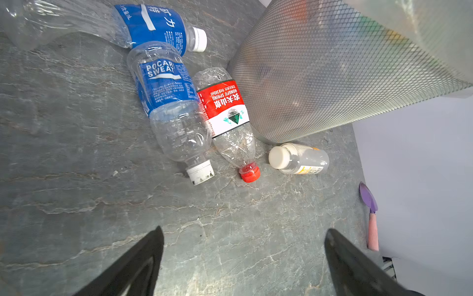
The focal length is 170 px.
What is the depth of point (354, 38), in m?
0.161
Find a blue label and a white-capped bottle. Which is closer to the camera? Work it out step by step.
Blue label: at (168, 81), depth ≈ 18.6 cm
White-capped bottle: at (294, 158), depth ≈ 30.7 cm
Depths: 18.6 < 30.7
Answer: blue label
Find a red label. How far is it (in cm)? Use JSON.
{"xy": [220, 96], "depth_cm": 23.7}
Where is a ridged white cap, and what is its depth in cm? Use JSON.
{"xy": [201, 36], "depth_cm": 25.3}
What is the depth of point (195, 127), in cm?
19.4
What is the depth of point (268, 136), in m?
0.323
